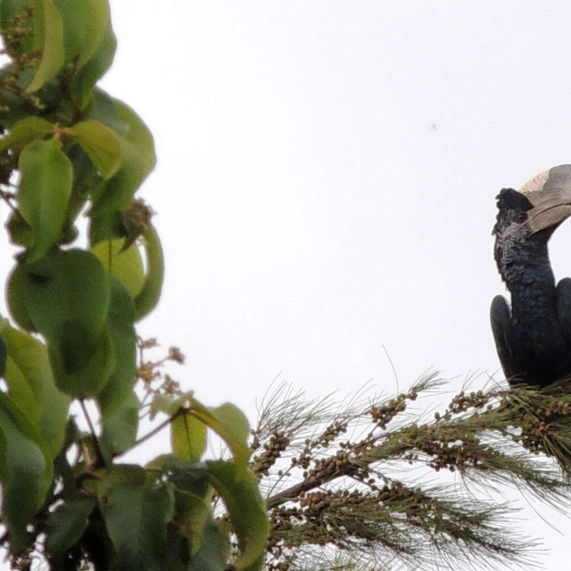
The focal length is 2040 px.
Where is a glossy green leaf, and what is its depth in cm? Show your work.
Position in the image: (121, 378)
Edge pixels: (114, 456), (121, 284)
Apparent size = √((121 − 114)² + (456 − 284)²) = 172 px
Physical size ≈ 12.8 cm
Distance from the camera = focal length × physical size ÷ apparent size = 2040 × 12.8 ÷ 172 = 151.8 cm
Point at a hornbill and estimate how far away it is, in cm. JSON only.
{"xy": [556, 341], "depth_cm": 309.3}
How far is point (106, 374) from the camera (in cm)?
150.8
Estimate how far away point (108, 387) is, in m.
1.52
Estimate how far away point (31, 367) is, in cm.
156.8
